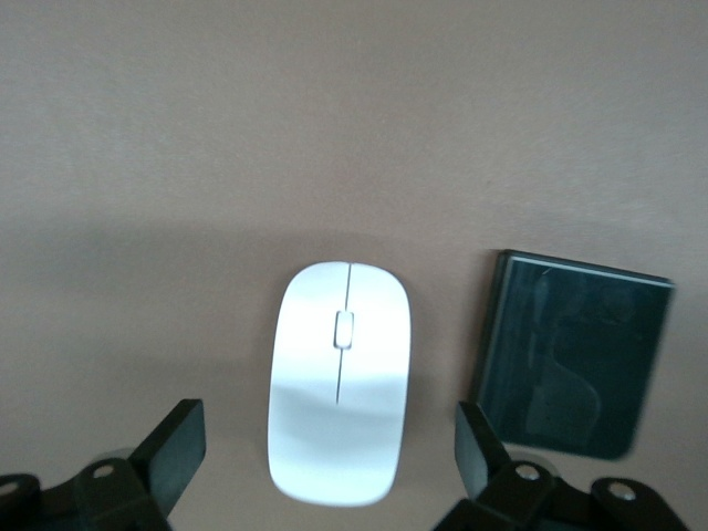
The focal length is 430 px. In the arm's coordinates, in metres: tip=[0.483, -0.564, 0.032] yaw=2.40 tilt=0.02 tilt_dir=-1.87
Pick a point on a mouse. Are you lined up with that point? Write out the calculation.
Mouse: at (340, 382)
Spot straight below the gripper: (333, 416)
Gap right in the image ≈ 0.004 m
Gap up in the image ≈ 0.015 m
Image right, in the arm's axes = (cos(yaw), sin(yaw)) = (cos(2.40), sin(2.40)) = (-0.737, 0.675)
Image up, in the arm's axes = (-sin(yaw), cos(yaw)) = (-0.675, -0.737)
Move = gap right × image right + gap up × image up = 0.004 × (-0.737, 0.675) + 0.015 × (-0.675, -0.737) = (-0.013, -0.008) m
Target = tip + move = (0.483, -0.564) + (-0.013, -0.008) = (0.470, -0.572) m
Length of the move = √((-0.013)² + (-0.008)²) = 0.015 m
Lined up (within 0.02 m)? 0.015 < 0.02, so yes
